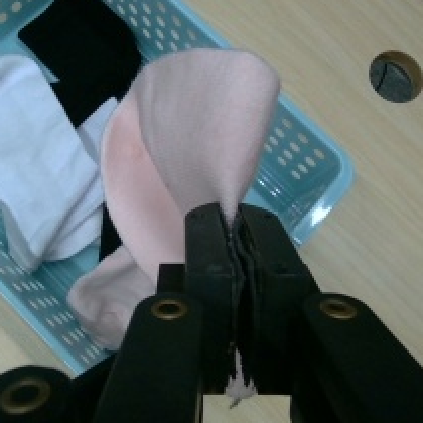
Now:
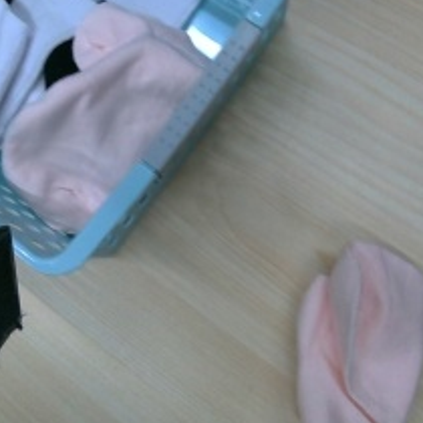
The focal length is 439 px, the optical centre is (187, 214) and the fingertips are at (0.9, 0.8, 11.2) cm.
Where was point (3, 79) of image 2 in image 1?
[69, 206]
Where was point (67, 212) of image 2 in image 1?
[109, 333]
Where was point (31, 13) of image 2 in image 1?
[97, 148]
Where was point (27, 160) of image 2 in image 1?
[89, 292]
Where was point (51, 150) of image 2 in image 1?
[110, 286]
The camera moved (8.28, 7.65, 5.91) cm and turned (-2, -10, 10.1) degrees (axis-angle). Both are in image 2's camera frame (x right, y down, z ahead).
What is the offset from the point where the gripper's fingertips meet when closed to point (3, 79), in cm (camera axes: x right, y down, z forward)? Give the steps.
Match in image 1: (69, 206)
Lens distortion: small
Without the rotation = (69, 206) rotated by (2, 10, -10.1) degrees = (147, 205)
Parallax in x = 147 - 3 = 144 px
Pixels from centre = 147 - 187 = -40 px
Depth = (focal length · move right - pixels from centre · move ahead) / parallax = (439 · 8.28 - (-40) · 5.91) / 144 = (3634.92 - (-236.4)) / 144 = 3871.32 / 144 = 26.9 cm
Right of the camera ≈ -11.4 cm
Down from the camera ≈ -8.4 cm
From the fingertips = (right, down, depth) - fingertips = (-11.4, -8.4, 26.9) - (0.9, 0.8, 11.2) = (-12.3, -9.2, 15.7) cm
Between the fingers? no
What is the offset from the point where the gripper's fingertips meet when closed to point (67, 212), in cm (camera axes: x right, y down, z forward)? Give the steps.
Match in image 1: (109, 333)
Lens distortion: small
Without the rotation = (109, 333) rotated by (2, 10, -10.1) degrees = (207, 320)
Parallax in x = 207 - 67 = 140 px
Pixels from centre = 207 - 187 = 20 px
Depth = (focal length · move right - pixels from centre · move ahead) / parallax = (439 · 8.28 - 20 · 5.91) / 140 = (3634.92 - 118.2) / 140 = 3516.72 / 140 = 25.1 cm
Right of the camera = (x - centre x) · depth / focal length = (67 - 187) · 25.1 / 439 = -6.9 cm
Down from the camera = (y - centre y) · depth / focal length = (212 - 214) · 25.1 / 439 = -0.1 cm
From the fingertips = (right, down, depth) - fingertips = (-6.9, -0.1, 25.1) - (0.9, 0.8, 11.2) = (-7.8, -0.9, 13.9) cm
Between the fingers? no
